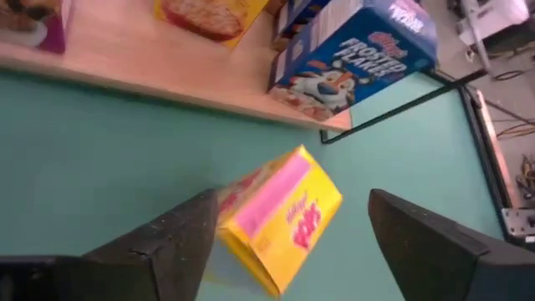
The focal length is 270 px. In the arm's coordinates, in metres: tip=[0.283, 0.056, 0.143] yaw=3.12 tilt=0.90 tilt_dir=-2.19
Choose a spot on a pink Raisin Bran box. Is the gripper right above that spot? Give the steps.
Pink Raisin Bran box: at (34, 19)
Going straight down, the gripper lands at: (258, 209)
Gap right in the picture ≈ -0.112 m
Gap up in the picture ≈ 0.098 m
Picture right, in the arm's axes = (cos(yaw), sin(yaw)) = (cos(3.12), sin(3.12)) = (-1.000, 0.022)
Picture up, in the arm's axes = (-sin(yaw), cos(yaw)) = (-0.022, -1.000)
Move = gap right × picture right + gap up × picture up = -0.112 × (-1.000, 0.022) + 0.098 × (-0.022, -1.000) = (0.110, -0.100) m
Target = tip + move = (0.283, 0.056) + (0.110, -0.100) = (0.393, -0.044) m
Distance to move = √(0.110² + (-0.100)²) = 0.149 m
Lined up (within 0.02 m)? 0.149 ≥ 0.02, so no
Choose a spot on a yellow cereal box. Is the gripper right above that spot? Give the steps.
Yellow cereal box: at (220, 19)
Going straight down, the gripper lands at: (258, 209)
Gap right in the picture ≈ -0.008 m
Gap up in the picture ≈ 0.158 m
Picture right, in the arm's axes = (cos(yaw), sin(yaw)) = (cos(3.12), sin(3.12)) = (-1.000, 0.022)
Picture up, in the arm's axes = (-sin(yaw), cos(yaw)) = (-0.022, -1.000)
Move = gap right × picture right + gap up × picture up = -0.008 × (-1.000, 0.022) + 0.158 × (-0.022, -1.000) = (0.005, -0.158) m
Target = tip + move = (0.283, 0.056) + (0.005, -0.158) = (0.288, -0.102) m
Distance to move = √(0.005² + (-0.158)²) = 0.158 m
Lined up (within 0.02 m)? 0.158 ≥ 0.02, so no
